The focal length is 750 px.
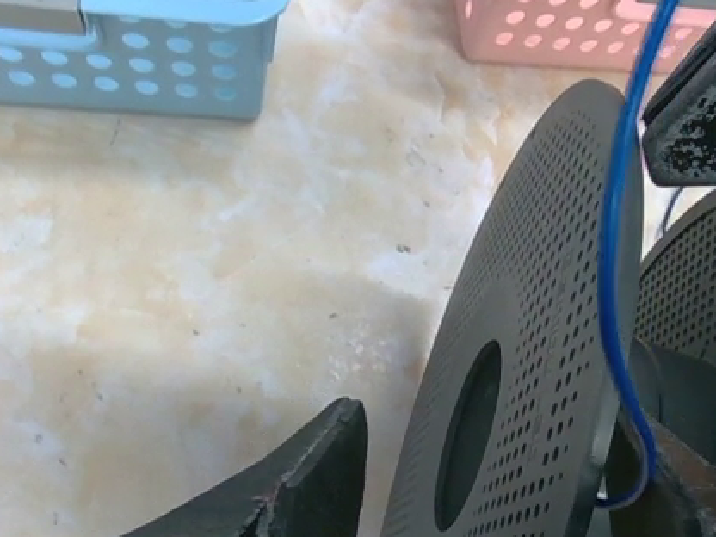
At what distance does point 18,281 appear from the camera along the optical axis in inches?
12.10

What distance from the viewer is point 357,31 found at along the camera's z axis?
37.3 centimetres

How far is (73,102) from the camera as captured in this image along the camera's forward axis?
329mm

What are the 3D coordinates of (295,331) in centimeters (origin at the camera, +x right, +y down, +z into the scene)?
(-2.5, 2.6, 31.3)

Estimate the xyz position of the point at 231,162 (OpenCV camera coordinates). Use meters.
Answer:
(-0.053, -0.045, 0.338)

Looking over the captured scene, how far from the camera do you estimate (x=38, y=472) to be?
0.926 ft

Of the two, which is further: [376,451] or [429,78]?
[429,78]

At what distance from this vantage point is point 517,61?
374 mm

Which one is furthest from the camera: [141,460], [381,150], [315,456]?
[381,150]

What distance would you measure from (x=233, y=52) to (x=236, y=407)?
0.133 meters

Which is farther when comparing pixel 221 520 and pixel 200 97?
pixel 200 97

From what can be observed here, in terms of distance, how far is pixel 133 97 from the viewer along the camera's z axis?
326mm

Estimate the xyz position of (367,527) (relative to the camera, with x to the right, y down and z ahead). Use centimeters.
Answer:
(0.4, 10.1, 28.6)

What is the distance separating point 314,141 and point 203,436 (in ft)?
0.452

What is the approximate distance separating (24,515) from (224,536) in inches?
8.82

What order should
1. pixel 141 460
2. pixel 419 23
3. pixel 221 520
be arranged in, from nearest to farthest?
pixel 221 520 → pixel 141 460 → pixel 419 23

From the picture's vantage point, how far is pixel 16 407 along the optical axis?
290 mm

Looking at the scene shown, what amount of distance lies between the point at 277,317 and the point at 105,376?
68mm

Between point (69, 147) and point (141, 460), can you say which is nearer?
point (141, 460)

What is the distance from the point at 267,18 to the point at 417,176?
110 mm

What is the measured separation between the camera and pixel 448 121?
0.362 meters

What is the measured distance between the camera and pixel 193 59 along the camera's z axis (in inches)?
11.59

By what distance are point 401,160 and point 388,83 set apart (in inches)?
1.63
